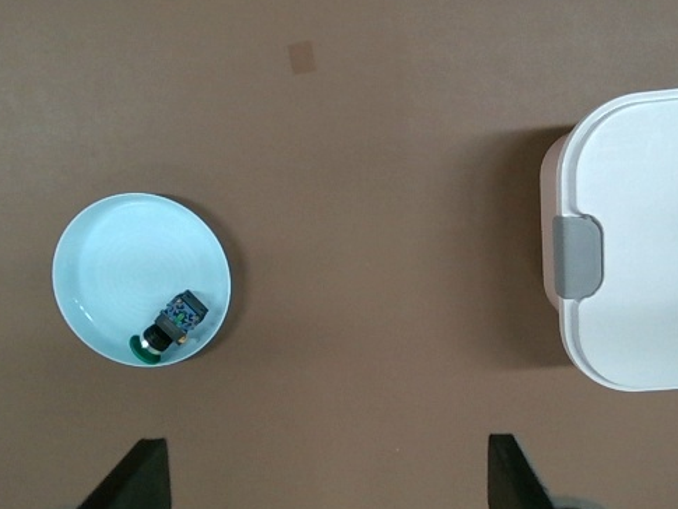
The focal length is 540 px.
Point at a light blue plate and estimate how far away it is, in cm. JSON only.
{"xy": [133, 251], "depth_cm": 56.9}
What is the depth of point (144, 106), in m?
0.546
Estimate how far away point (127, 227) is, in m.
0.565
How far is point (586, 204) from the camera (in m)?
0.409
